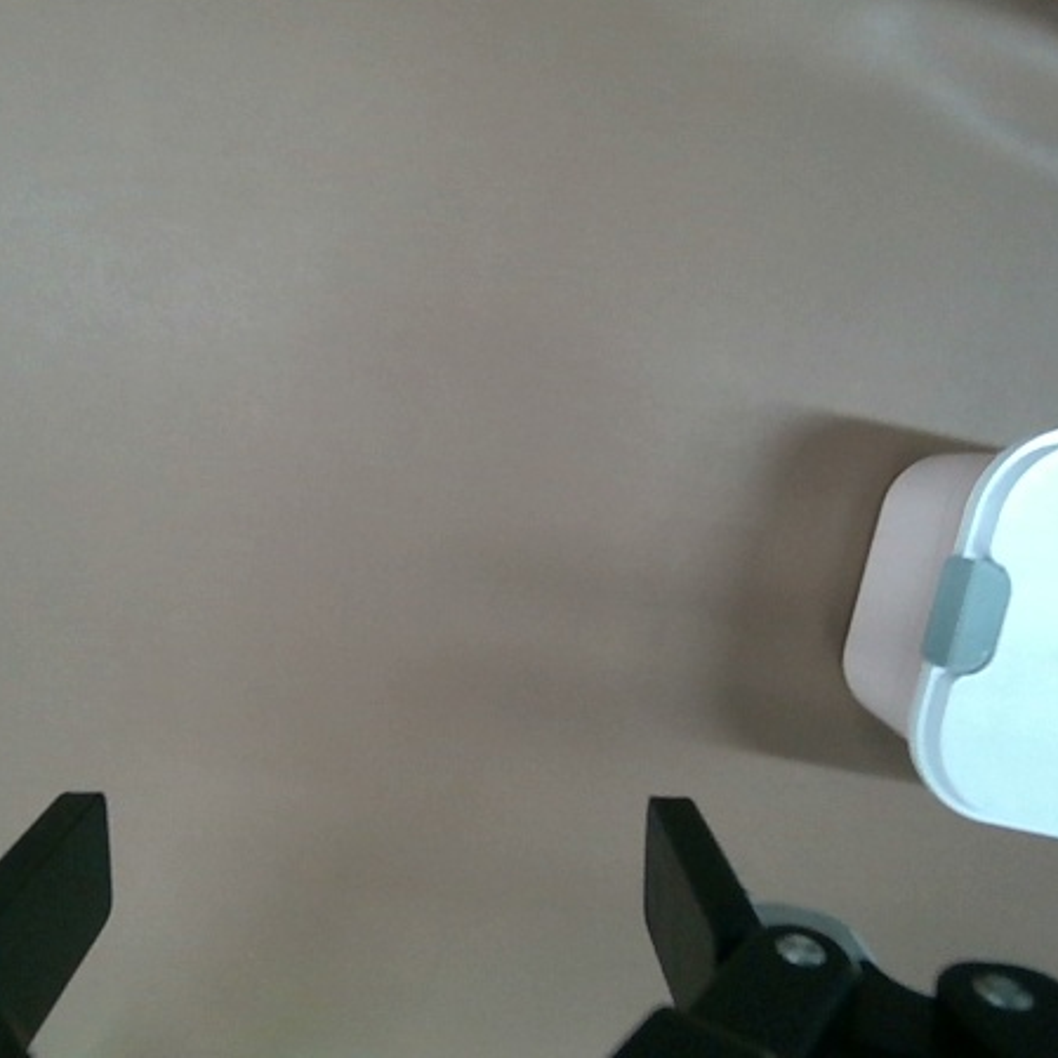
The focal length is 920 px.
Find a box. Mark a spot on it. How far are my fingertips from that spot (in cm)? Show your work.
Where the fingertips would meet: at (376, 847), depth ≈ 16.4 cm
Box: at (1042, 635), depth ≈ 52.3 cm
Forward = object depth - fingertip depth = 52.3 - 16.4 = 35.9 cm
Right of the fingertips ≈ 36.2 cm
Down from the fingertips ≈ 1.4 cm
Straight-line distance = sqrt(forward^2 + right^2 + down^2) = sqrt(35.9^2 + 36.2^2 + 1.4^2) = 51.0 cm
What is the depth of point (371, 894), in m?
0.669
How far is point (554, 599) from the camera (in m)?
0.656
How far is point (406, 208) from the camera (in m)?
0.619
